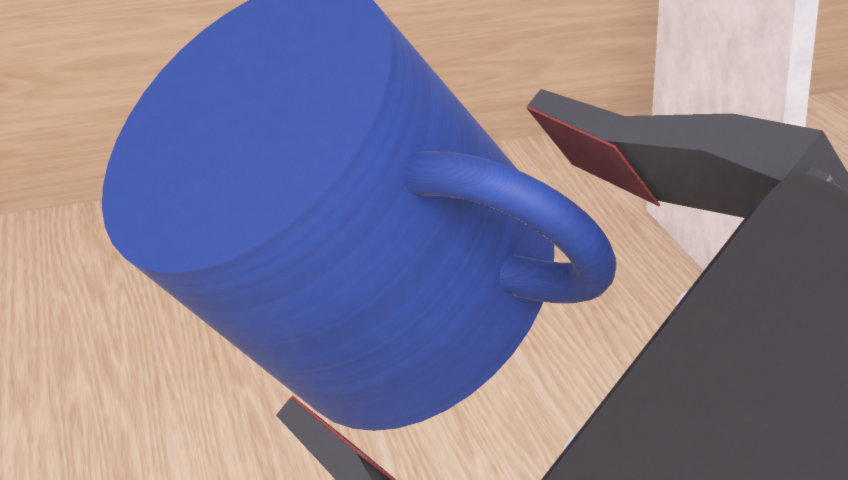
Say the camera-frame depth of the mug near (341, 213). Roughly 0.33 m from the viewpoint.
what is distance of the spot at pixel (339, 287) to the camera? It's roughly 0.34 m from the lens.
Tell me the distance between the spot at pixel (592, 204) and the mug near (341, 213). It's about 2.70 m.
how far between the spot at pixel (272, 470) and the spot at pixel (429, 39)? Estimated: 1.28 m.
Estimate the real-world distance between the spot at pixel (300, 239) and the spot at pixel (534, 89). Close to 3.01 m.
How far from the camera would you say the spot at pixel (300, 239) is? 0.33 m, roughly.
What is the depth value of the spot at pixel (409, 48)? It's about 0.35 m away.
